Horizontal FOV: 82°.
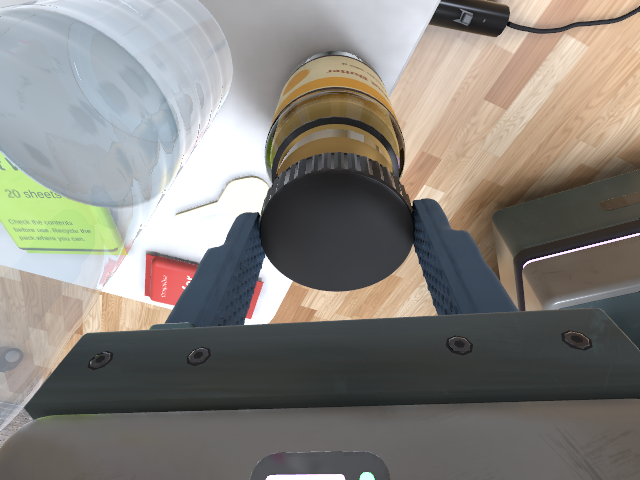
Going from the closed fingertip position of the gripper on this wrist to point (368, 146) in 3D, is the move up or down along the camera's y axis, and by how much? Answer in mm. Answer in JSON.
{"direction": "up", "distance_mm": 44}

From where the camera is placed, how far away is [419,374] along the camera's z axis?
64 millimetres

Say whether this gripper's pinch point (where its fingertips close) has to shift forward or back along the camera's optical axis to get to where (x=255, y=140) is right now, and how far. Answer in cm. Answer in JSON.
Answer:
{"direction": "forward", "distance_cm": 12.9}

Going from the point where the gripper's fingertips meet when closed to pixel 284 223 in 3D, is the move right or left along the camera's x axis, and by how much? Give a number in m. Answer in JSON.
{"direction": "left", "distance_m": 0.022}

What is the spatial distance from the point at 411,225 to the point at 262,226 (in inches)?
2.42

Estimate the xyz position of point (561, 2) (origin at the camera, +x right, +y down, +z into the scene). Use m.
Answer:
(0.322, -0.316, 0.488)

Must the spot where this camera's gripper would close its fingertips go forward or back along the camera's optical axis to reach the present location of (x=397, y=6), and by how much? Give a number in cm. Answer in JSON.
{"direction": "forward", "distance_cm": 6.9}

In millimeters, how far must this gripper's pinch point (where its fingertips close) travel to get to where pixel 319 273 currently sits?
24

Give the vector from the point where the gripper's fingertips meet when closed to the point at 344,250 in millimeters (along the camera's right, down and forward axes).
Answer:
(3, 11, -4)

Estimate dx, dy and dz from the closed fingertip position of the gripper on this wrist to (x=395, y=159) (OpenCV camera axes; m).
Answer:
(0.030, -0.034, 0.019)

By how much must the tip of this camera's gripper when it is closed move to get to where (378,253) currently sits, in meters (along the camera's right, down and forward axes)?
(0.018, 0.012, -0.004)

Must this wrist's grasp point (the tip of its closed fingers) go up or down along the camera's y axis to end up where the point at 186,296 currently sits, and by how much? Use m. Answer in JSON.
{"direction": "down", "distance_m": 0.024}

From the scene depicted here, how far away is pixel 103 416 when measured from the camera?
63 mm

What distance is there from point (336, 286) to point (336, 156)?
63 millimetres

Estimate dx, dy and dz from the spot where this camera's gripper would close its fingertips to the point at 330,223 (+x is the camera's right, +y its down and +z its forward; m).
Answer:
(-0.003, 0.000, -0.013)

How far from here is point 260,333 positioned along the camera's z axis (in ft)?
0.251

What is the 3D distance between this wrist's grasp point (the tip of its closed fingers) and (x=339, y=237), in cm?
1.0

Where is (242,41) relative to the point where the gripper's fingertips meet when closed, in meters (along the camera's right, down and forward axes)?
(-0.060, -0.128, 0.084)

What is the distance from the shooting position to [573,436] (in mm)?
51

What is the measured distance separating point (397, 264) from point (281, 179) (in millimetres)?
64
